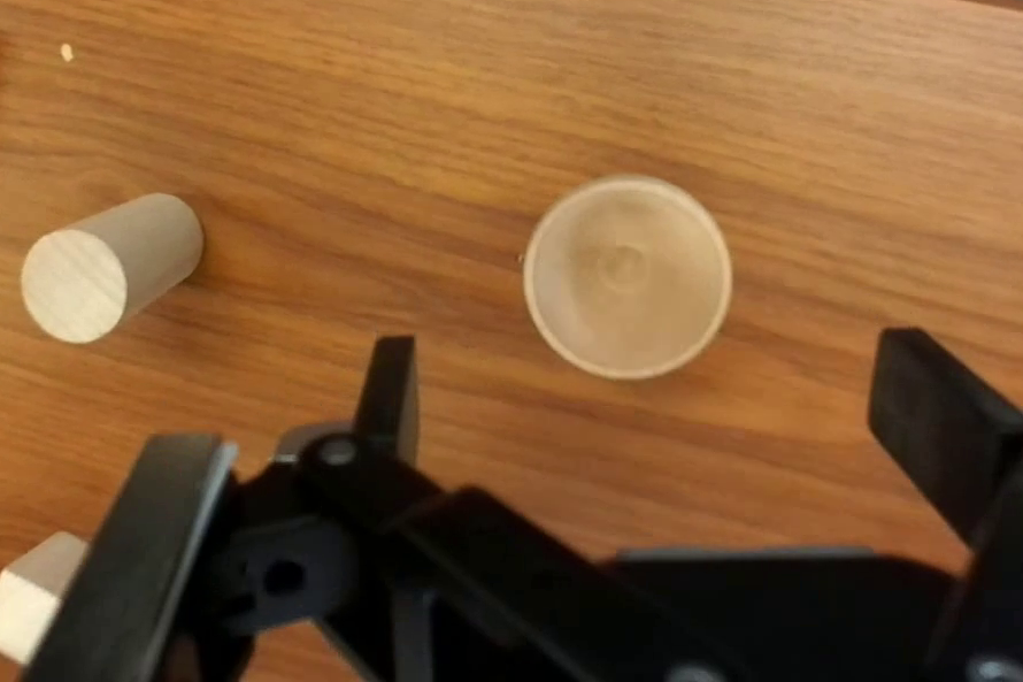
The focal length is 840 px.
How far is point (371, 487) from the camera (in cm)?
10.9
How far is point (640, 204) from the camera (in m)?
0.263
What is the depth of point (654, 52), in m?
0.269
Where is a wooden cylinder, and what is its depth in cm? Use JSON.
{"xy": [105, 263], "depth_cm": 23.3}
